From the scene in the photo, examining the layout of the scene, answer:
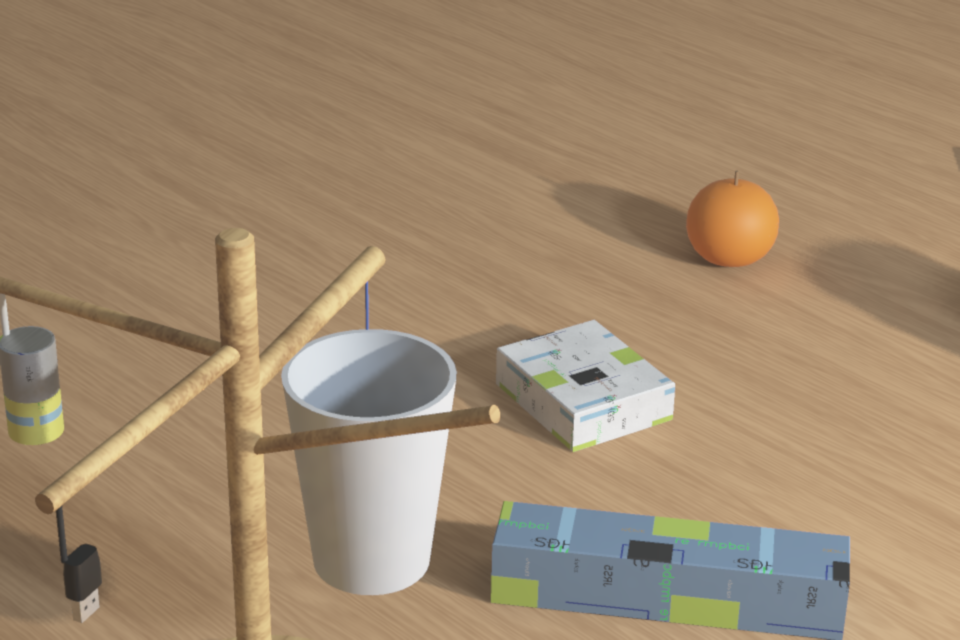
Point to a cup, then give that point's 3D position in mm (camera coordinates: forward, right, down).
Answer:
(375, 479), at (956, -48, 73)

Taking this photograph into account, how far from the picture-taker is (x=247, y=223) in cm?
149.3

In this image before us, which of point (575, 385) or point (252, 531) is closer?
point (252, 531)

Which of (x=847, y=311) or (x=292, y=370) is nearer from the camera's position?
(x=292, y=370)

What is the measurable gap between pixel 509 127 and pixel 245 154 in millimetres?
210

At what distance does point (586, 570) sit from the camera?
109.6cm

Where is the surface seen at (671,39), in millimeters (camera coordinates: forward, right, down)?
(1803, 166, -243)

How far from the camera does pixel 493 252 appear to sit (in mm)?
1461

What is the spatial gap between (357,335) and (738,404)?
367 millimetres

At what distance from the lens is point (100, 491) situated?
120.1 cm

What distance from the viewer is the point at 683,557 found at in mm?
1088

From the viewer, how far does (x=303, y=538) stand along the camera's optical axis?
1.165 metres

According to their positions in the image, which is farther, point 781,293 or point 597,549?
point 781,293

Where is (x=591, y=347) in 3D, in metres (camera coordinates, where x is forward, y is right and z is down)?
(1.297, 0.069, 0.017)

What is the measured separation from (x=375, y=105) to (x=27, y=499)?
1.906 feet

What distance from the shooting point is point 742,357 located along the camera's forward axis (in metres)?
1.342

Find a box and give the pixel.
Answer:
(584, 385)

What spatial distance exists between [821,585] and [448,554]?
0.685 feet

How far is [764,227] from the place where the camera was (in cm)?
141.7
